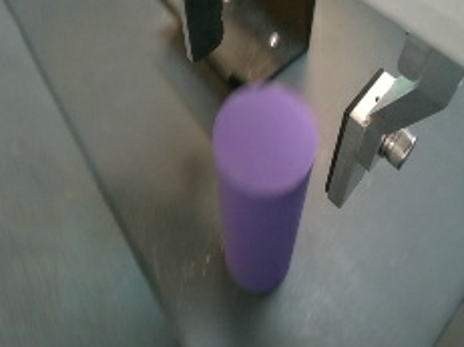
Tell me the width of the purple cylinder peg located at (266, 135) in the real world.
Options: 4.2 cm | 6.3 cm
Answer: 4.2 cm
